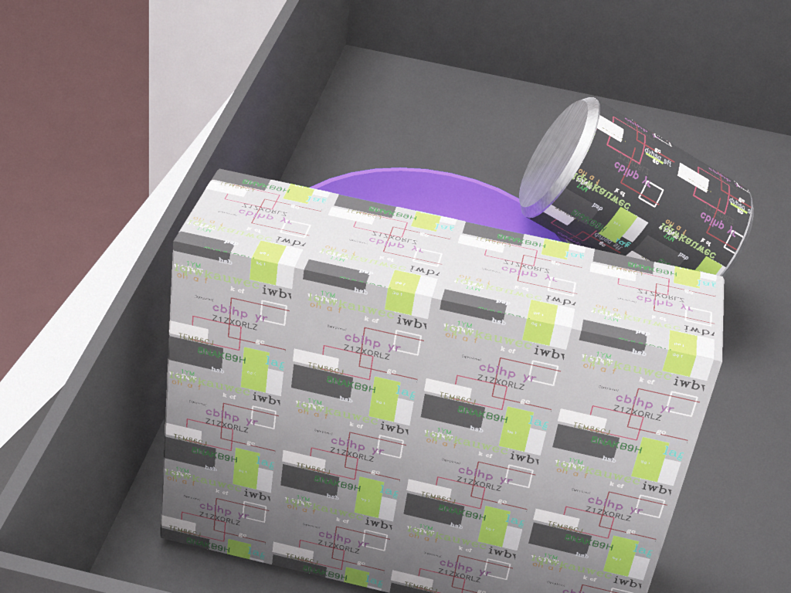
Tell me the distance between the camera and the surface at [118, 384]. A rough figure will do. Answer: About 637 mm.
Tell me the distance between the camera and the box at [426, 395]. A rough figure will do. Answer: About 595 mm.
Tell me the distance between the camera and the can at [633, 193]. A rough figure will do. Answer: About 765 mm.
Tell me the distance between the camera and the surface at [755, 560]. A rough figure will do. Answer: About 707 mm.
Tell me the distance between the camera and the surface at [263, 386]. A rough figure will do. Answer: About 609 mm.
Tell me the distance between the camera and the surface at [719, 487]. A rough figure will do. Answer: About 742 mm.
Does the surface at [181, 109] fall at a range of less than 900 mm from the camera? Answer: No.
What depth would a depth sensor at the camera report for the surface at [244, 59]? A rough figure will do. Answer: About 1927 mm.
